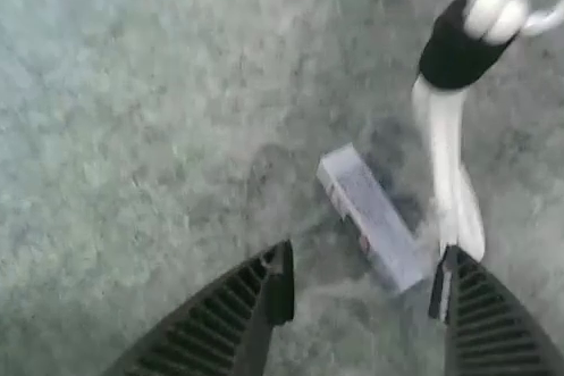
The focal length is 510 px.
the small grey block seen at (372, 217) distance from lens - 19 cm.
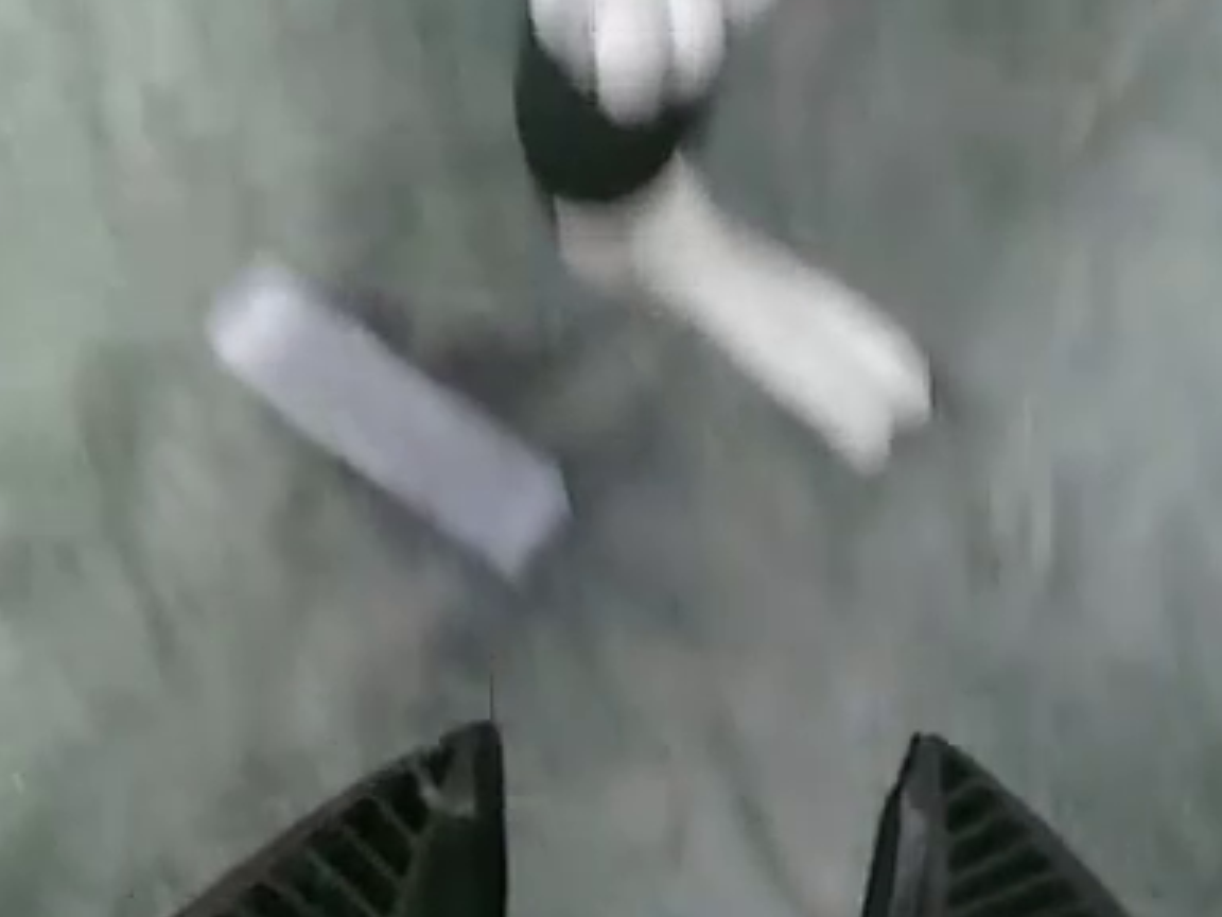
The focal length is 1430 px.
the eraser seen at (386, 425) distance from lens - 22 cm.
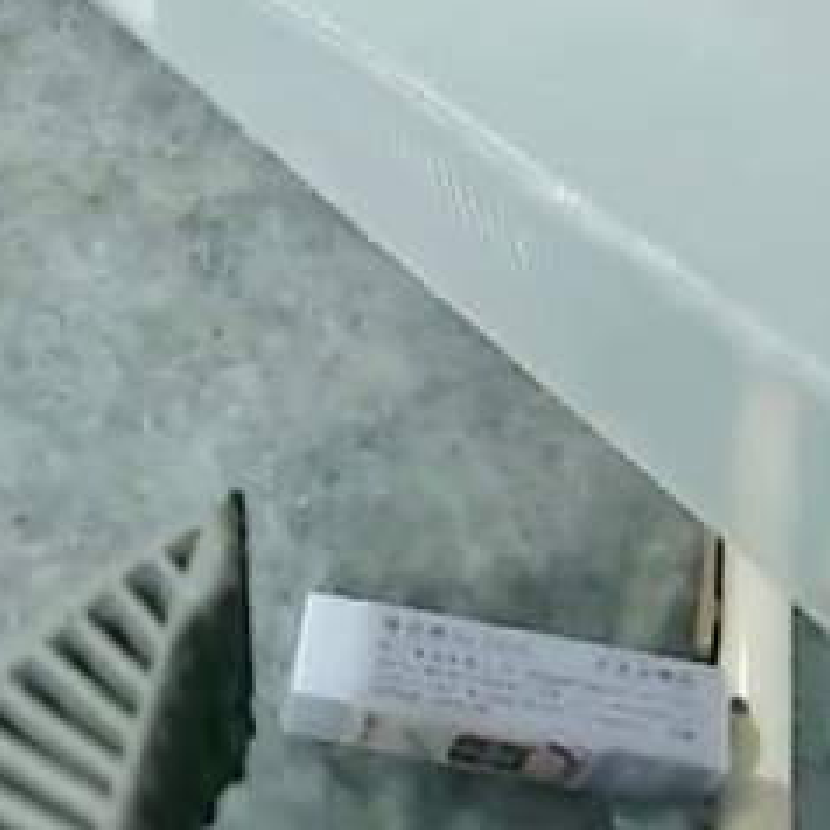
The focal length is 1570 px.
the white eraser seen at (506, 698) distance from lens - 20 cm.
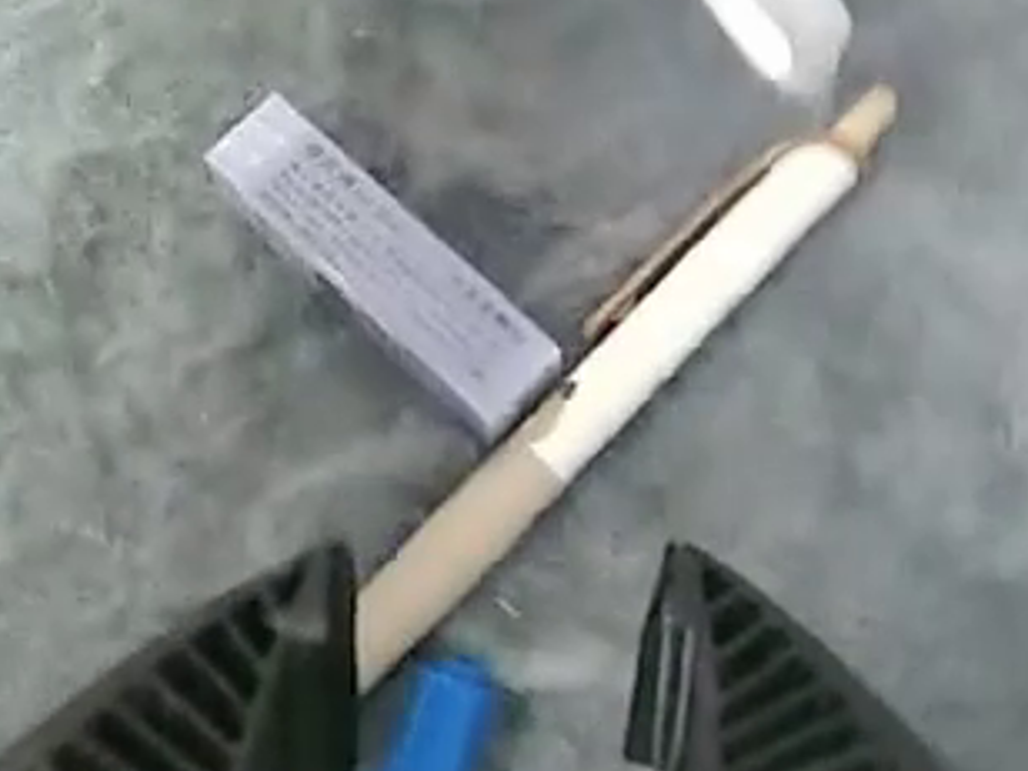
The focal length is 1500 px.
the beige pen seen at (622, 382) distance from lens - 21 cm.
